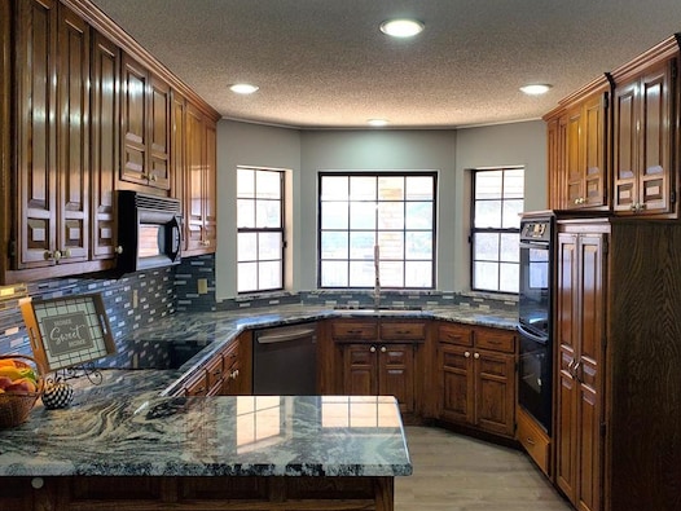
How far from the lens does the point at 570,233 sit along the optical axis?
124 inches

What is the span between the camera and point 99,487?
1.77 m

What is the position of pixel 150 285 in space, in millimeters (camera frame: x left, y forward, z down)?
(1305, 4029, 204)

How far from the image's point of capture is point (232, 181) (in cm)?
460

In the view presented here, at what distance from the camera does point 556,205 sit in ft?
13.7

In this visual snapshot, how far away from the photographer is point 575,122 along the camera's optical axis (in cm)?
379

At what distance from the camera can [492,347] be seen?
4.21 m

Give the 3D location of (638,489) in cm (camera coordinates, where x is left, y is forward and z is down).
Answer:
(-139, 273, 109)

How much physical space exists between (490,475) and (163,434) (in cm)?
246

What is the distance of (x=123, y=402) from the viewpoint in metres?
2.22

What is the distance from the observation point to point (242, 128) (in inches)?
183

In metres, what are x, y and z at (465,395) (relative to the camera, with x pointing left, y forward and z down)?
(-0.94, 4.39, 1.05)

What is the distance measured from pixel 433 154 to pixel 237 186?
5.53 feet

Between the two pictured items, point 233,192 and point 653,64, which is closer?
point 653,64

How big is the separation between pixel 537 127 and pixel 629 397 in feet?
8.00

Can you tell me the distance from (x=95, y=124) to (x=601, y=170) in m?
2.71

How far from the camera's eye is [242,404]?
7.37ft

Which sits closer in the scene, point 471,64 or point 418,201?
point 471,64

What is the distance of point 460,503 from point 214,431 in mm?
1911

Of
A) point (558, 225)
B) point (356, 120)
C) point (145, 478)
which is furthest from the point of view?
point (356, 120)

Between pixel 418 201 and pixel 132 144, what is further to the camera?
pixel 418 201

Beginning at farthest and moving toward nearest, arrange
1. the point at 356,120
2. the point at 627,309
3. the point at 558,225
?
the point at 356,120
the point at 558,225
the point at 627,309

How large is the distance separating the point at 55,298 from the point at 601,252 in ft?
7.99
